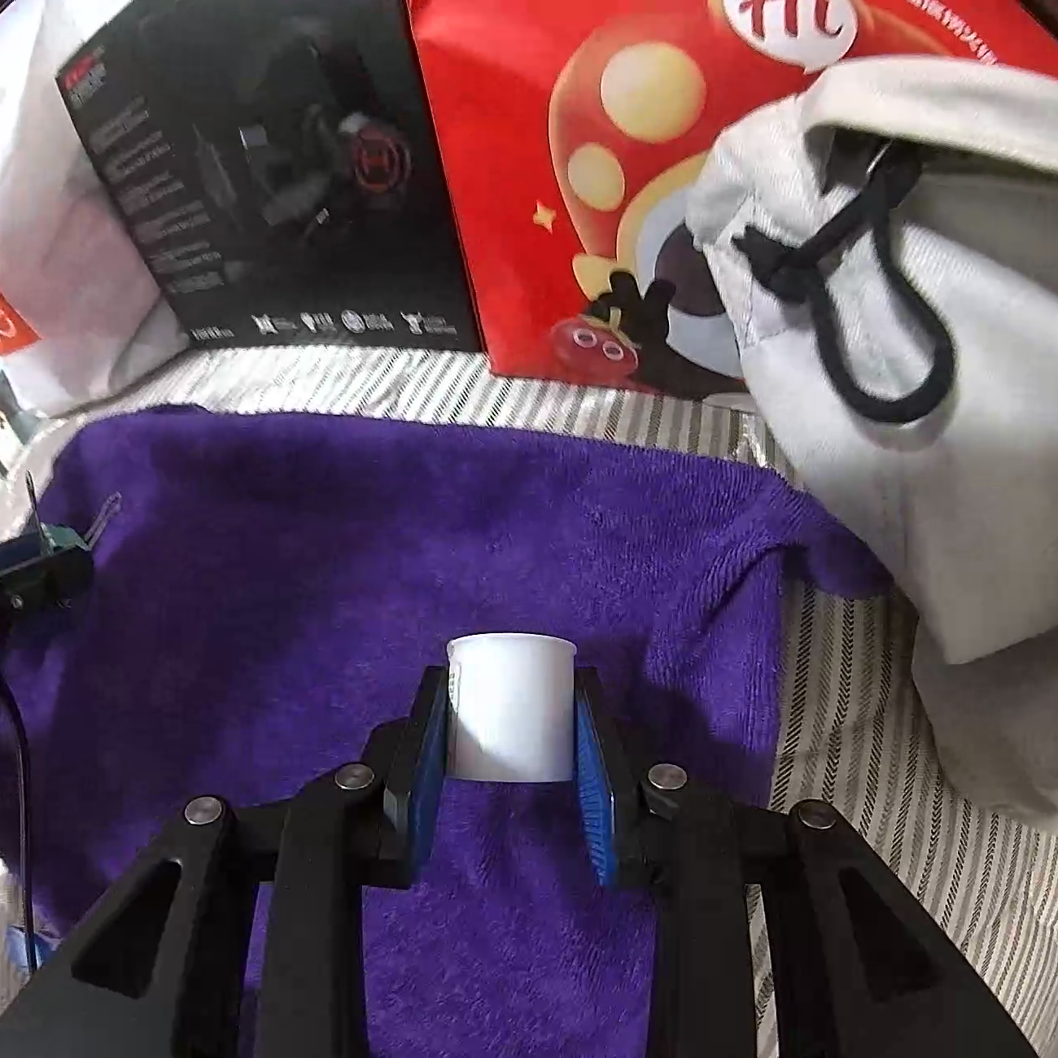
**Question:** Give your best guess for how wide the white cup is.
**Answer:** Approx. 0.025 m

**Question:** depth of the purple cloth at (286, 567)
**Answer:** Approx. 0.168 m

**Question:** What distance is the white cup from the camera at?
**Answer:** Approx. 0.097 m

